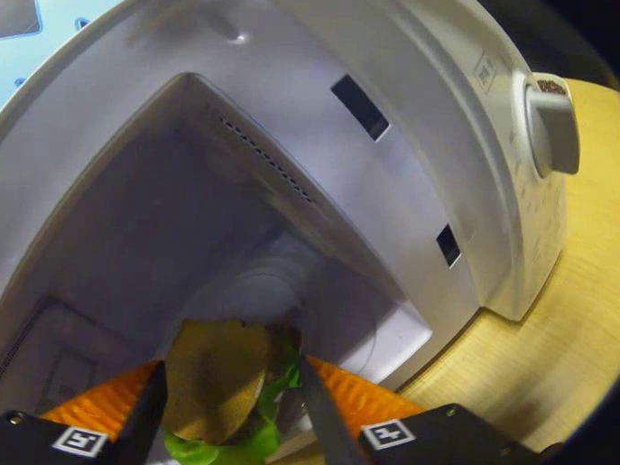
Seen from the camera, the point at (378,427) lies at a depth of 73 millimeters.
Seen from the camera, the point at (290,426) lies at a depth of 135 millimeters.
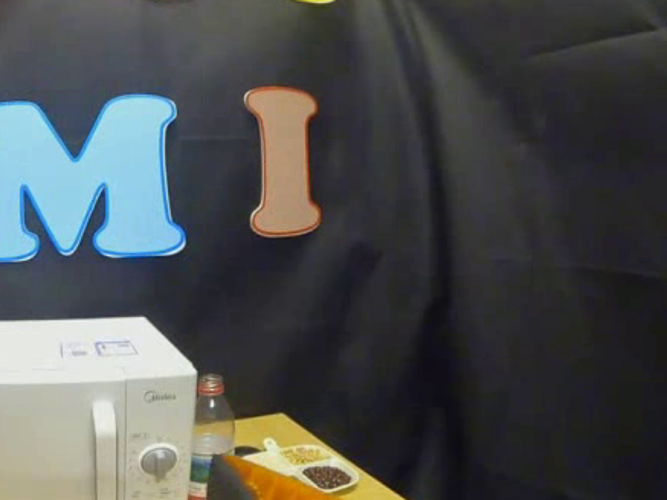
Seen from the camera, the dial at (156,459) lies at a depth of 439 millimeters.
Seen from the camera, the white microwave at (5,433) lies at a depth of 359 millimeters.
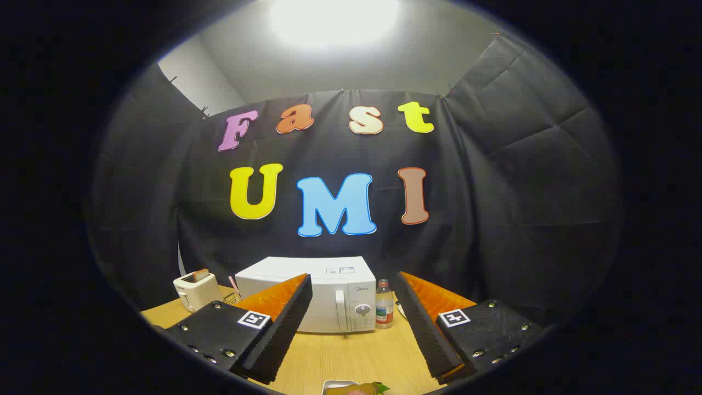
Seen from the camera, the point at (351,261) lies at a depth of 578 millimeters.
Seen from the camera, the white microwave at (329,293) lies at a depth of 392 millimeters.
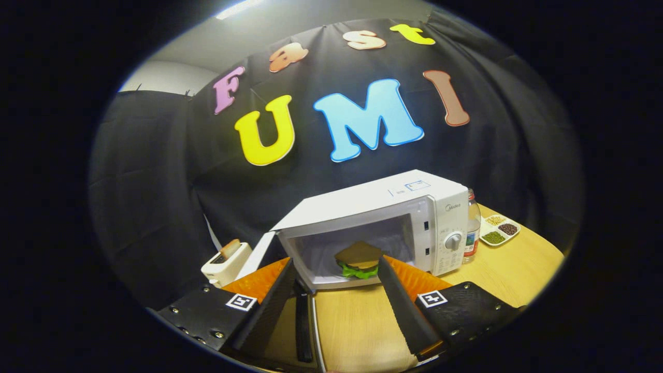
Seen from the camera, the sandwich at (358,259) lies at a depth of 368 millimeters.
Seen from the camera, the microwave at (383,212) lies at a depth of 267 millimeters.
